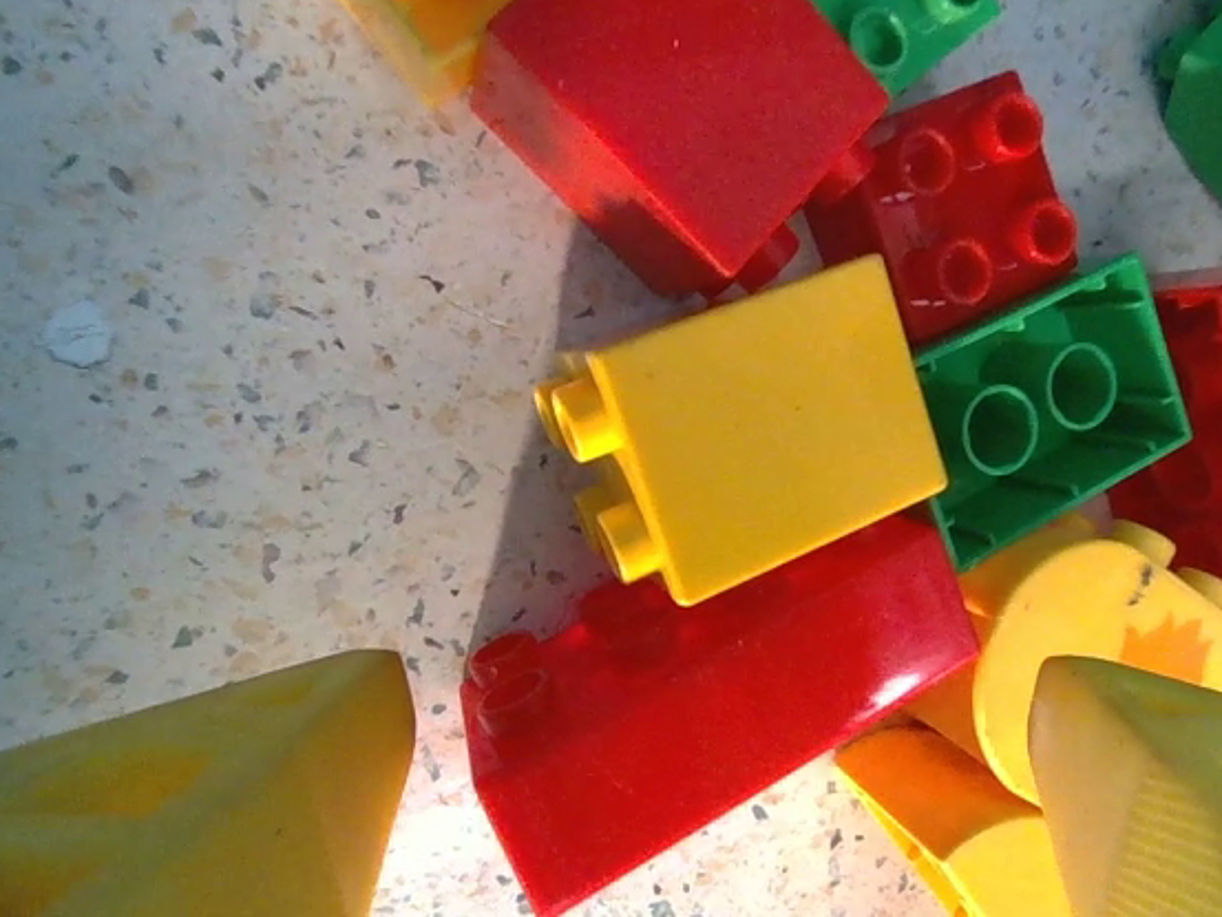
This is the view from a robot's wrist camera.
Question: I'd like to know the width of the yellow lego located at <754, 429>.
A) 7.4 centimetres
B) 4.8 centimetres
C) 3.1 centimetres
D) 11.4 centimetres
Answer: C)

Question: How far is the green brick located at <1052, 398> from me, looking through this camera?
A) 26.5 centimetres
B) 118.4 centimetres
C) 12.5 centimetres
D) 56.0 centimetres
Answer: C)

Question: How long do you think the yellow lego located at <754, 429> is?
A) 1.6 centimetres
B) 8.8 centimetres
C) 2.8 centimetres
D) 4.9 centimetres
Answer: D)

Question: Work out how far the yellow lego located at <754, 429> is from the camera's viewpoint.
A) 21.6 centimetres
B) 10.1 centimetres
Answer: B)

